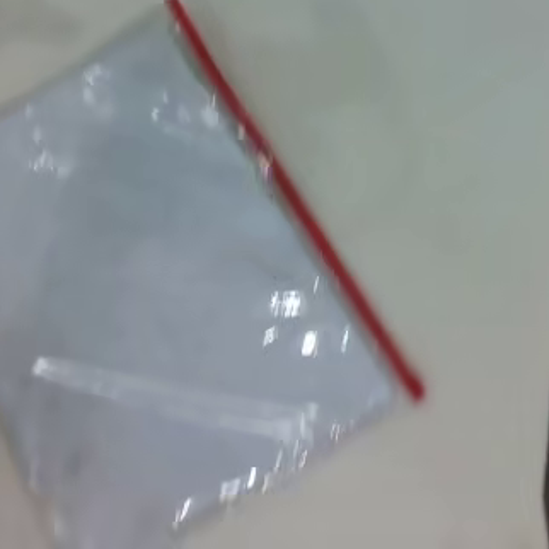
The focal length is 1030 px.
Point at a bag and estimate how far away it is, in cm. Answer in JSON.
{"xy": [142, 261], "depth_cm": 67.4}
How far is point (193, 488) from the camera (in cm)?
62.1
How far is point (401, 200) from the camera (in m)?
0.688
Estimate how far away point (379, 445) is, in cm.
62.9
